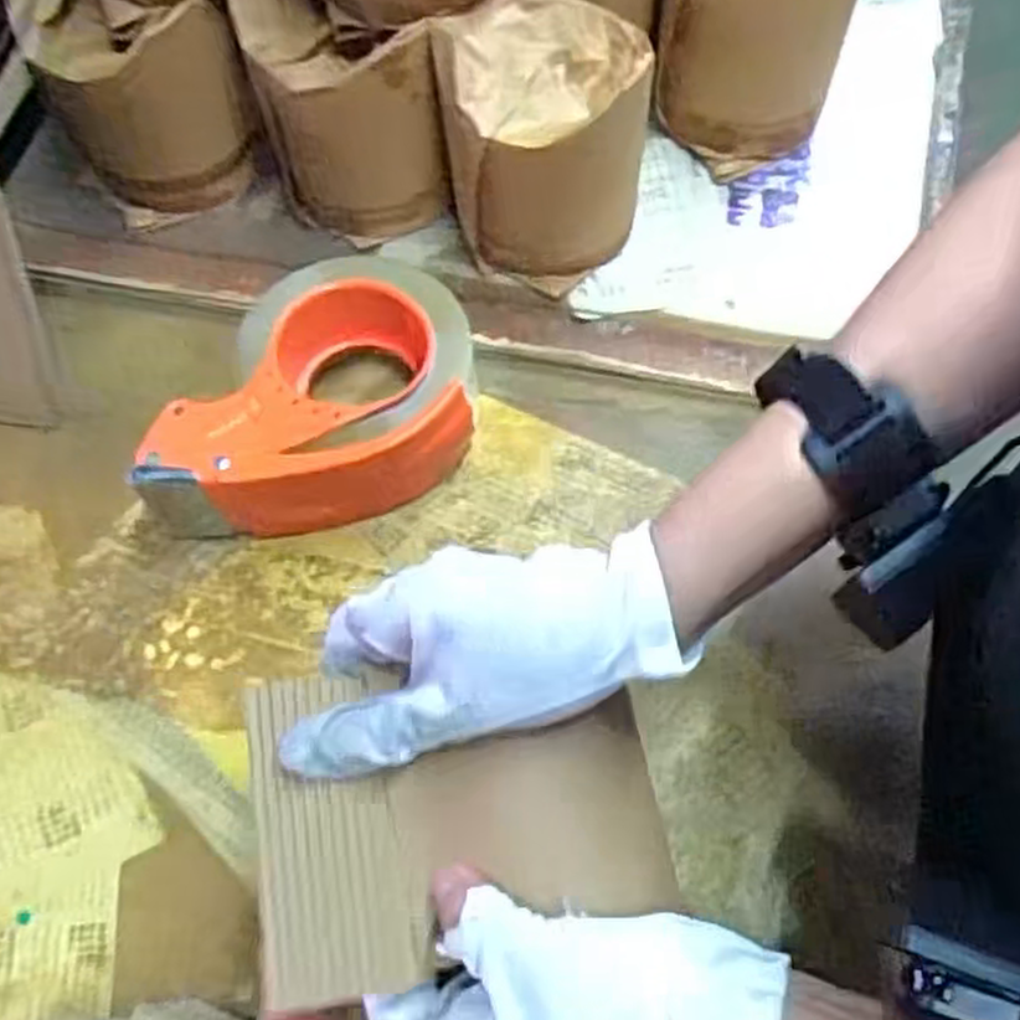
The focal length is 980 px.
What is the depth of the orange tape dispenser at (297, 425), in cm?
48.9
